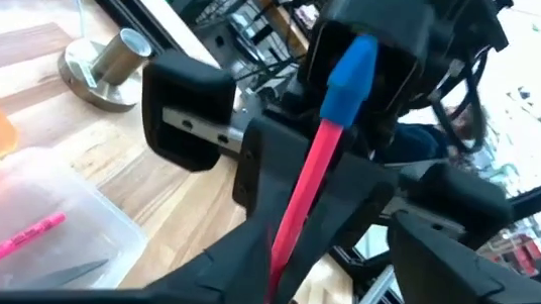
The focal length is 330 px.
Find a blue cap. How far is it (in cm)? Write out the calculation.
Location: (351, 75)
Opposite edges: (331, 121), (373, 37)
Size in pixels = sqrt((373 - 331)^2 + (121 - 37)^2) = 94 px
True size: about 3.0 cm
Depth = focal length * true size / size in pixels = 330 * 3.0 / 94 = 10.5 cm
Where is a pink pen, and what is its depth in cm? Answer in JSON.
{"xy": [37, 229], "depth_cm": 26.8}
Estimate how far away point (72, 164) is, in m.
0.334
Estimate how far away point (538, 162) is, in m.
4.607
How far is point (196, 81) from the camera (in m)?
0.154
